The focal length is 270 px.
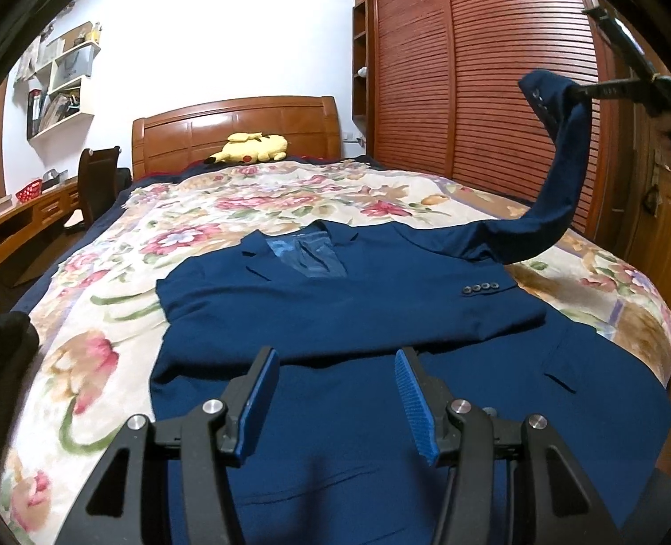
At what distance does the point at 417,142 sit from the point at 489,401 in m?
1.354

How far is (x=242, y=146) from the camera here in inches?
55.96

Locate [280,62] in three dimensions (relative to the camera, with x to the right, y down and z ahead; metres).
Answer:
(-0.395, -1.516, 1.503)

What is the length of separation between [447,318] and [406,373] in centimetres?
19.3

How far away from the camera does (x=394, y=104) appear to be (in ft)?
4.366

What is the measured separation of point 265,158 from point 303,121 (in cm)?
47.8

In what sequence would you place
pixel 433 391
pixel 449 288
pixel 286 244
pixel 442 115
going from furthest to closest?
pixel 442 115 → pixel 286 244 → pixel 449 288 → pixel 433 391

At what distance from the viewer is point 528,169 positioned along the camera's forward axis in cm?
71.4

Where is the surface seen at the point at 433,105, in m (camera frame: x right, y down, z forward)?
(0.456, -0.797, 1.057)

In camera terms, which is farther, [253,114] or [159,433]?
[253,114]

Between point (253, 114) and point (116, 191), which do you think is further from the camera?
point (253, 114)

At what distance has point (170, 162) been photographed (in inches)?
55.60

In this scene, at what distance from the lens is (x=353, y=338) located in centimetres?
24.4

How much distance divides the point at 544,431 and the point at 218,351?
237 millimetres

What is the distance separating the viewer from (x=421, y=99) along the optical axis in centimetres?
111.5

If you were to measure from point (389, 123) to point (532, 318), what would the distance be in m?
1.493

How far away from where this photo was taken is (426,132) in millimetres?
1154

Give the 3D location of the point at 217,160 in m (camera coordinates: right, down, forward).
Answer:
(-0.665, -0.638, 1.347)

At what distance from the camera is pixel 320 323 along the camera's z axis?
0.268 meters

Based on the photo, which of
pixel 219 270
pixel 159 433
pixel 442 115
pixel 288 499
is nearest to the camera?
pixel 159 433

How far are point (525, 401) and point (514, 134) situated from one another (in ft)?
3.106

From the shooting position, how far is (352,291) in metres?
0.339

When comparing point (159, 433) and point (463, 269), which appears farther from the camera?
point (463, 269)
